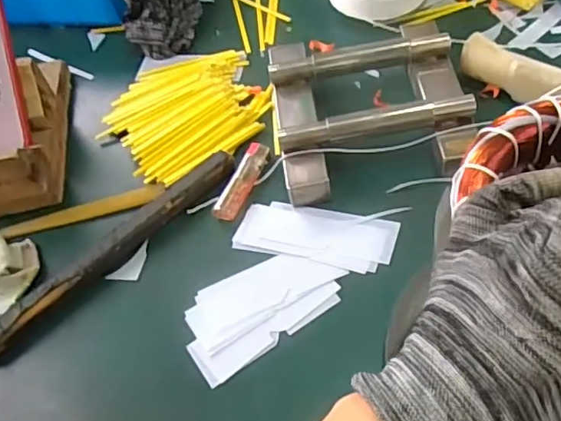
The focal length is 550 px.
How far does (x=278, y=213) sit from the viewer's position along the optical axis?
0.495m

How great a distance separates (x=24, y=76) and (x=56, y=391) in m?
0.314

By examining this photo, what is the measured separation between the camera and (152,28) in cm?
66.5

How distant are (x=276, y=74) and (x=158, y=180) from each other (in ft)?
0.489

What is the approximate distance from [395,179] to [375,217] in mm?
44

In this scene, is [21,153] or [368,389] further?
[21,153]

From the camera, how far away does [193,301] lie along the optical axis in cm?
45.5

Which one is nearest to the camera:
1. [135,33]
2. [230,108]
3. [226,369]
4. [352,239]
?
[226,369]

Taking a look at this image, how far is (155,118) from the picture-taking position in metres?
0.591

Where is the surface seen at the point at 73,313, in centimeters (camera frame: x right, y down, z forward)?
(-16.7, 8.6, 46.8)

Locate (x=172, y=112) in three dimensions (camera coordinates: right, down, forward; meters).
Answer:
(-0.106, -0.095, 0.594)

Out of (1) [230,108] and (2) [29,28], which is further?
(2) [29,28]

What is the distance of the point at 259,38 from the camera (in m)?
0.658

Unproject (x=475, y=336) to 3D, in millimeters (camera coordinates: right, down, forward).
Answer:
(72, 46, 191)

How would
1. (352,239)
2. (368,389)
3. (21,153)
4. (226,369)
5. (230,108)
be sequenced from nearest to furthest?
(368,389), (226,369), (352,239), (21,153), (230,108)

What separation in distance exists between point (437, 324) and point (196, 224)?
1.094 feet

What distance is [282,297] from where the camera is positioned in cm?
44.1

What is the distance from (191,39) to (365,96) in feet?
0.726

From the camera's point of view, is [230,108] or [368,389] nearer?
[368,389]

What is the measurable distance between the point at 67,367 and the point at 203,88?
309mm

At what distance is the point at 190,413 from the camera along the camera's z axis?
1.303ft

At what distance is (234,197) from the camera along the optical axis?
51.0 cm

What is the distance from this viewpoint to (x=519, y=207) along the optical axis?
22.9cm
